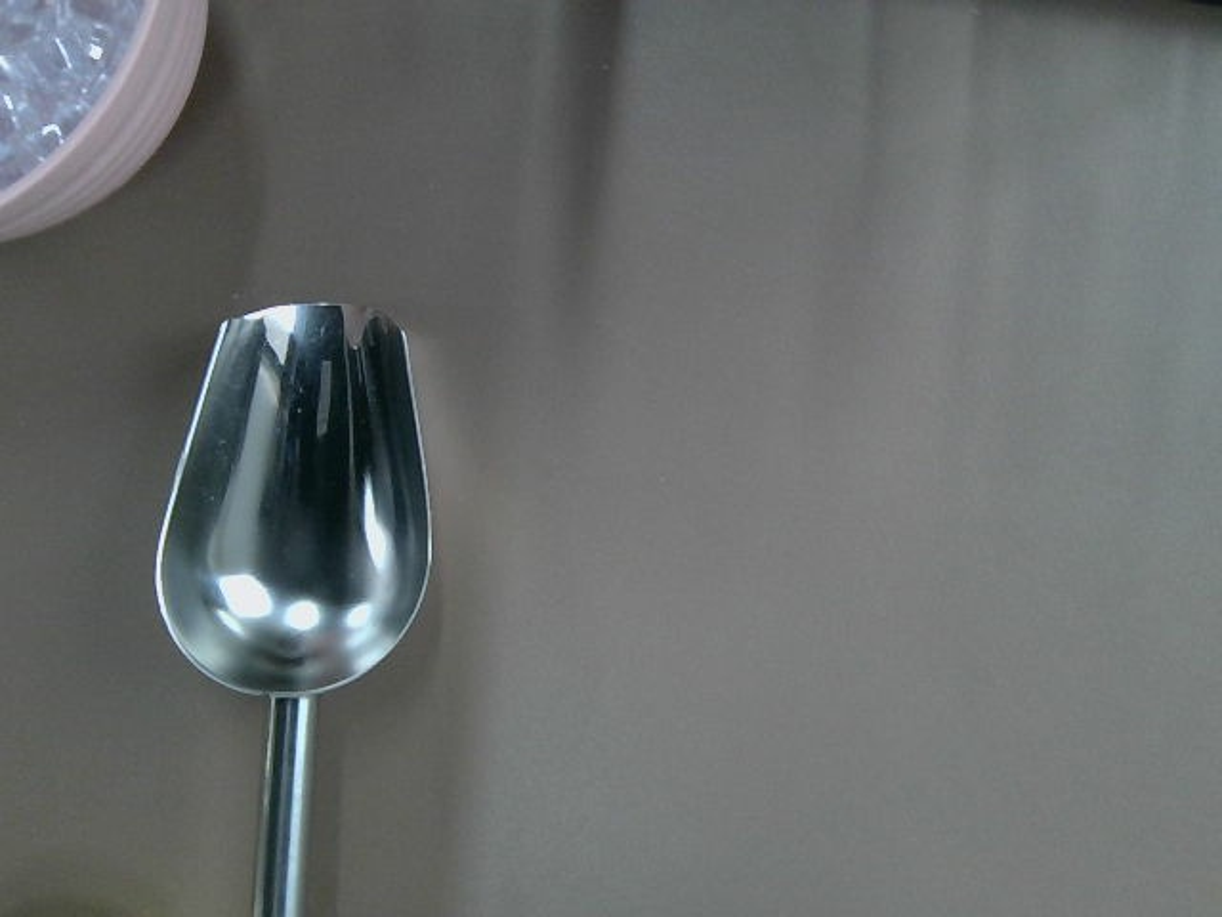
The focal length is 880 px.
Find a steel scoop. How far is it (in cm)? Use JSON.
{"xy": [296, 509], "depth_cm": 33.0}
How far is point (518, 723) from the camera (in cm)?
36.1
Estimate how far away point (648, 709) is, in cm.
36.2
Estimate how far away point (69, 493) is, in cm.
35.3
